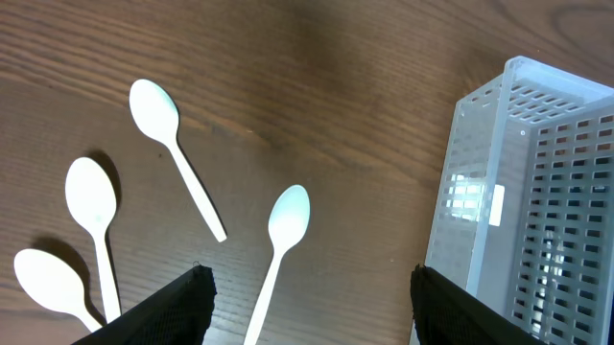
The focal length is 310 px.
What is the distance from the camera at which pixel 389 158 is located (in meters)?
0.33

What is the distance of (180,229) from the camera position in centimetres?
28.8

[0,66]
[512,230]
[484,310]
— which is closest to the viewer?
[484,310]

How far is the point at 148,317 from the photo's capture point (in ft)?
0.20

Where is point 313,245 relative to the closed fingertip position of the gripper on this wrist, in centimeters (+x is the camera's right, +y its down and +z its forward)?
(0.5, 3.8, 21.3)

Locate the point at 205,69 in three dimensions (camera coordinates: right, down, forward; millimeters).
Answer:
(-101, -101, 303)

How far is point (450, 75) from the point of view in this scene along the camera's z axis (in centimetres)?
35.1

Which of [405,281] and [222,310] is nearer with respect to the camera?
[222,310]

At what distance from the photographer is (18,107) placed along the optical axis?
0.890ft

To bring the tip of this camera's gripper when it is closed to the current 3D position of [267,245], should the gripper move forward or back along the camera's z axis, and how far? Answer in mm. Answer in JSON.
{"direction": "forward", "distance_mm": 206}

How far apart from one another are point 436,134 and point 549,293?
18.9 centimetres

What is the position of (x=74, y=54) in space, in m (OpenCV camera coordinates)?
(-0.216, -0.109, 0.283)

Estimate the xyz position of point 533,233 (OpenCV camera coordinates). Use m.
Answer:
(0.240, 0.064, 0.330)

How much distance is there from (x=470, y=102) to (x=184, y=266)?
32.6cm

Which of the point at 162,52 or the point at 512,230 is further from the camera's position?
the point at 512,230

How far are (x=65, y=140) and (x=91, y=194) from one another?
2.23 inches

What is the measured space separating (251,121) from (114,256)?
175mm

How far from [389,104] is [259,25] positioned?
0.520 feet

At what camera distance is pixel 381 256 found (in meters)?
0.32

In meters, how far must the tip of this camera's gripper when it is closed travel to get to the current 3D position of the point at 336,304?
0.24

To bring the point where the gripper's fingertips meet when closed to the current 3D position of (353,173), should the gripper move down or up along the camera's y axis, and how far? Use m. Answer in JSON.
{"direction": "up", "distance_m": 0.033}

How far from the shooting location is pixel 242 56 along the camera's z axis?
310 millimetres

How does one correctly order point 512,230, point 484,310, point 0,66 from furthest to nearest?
point 512,230, point 0,66, point 484,310

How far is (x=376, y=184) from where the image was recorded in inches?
12.80

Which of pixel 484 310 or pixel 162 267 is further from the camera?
pixel 162 267

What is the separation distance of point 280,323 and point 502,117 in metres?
0.27

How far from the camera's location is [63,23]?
28.3 cm
